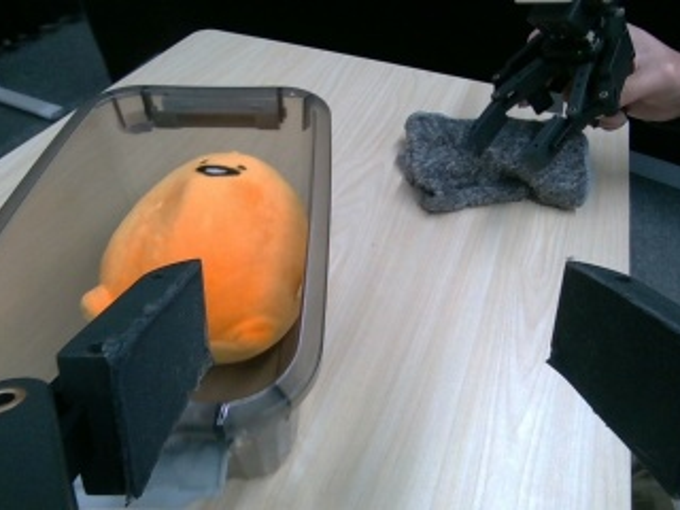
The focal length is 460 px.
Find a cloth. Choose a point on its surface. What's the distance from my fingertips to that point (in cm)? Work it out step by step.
Where the fingertips would meet: pixel (379, 285), depth ≈ 11.4 cm
Cloth: pixel (443, 175), depth ≈ 41.5 cm
Forward = object depth - fingertip depth = 41.5 - 11.4 = 30.1 cm
Right of the fingertips ≈ 8.3 cm
Down from the fingertips ≈ -7.9 cm
Distance = sqrt(forward^2 + right^2 + down^2) = sqrt(30.1^2 + 8.3^2 + (-7.9)^2) = 32.2 cm
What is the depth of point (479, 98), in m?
0.561
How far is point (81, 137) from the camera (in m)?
0.288
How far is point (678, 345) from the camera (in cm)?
6.9
